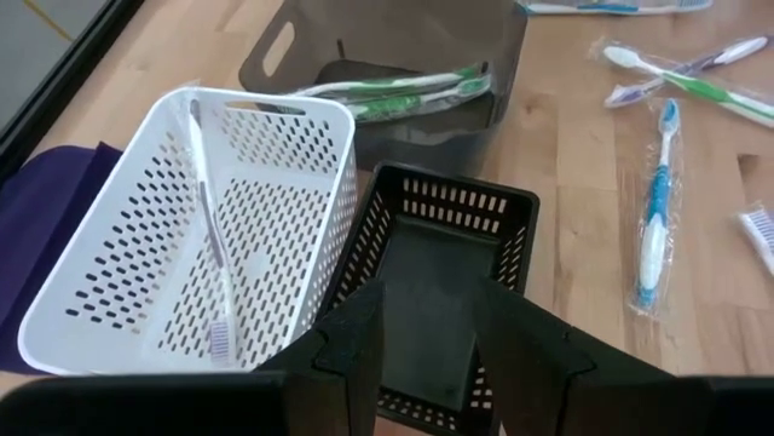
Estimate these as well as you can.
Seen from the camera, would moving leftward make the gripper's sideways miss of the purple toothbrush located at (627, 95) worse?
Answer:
yes
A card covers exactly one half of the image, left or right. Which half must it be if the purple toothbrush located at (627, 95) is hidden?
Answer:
right
